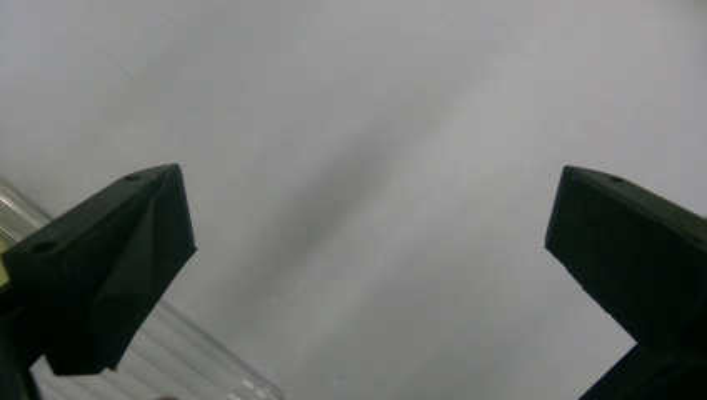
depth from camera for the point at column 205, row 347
Close to 17.5 cm.
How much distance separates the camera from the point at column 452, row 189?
Approximately 17.6 cm.
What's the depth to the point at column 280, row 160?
The point at column 280, row 160 sits about 16.5 cm away.
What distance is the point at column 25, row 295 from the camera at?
Depth: 5.3 cm.
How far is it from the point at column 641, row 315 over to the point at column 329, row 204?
12.3 cm or so.
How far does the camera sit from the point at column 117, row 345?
That's 6.5 cm.
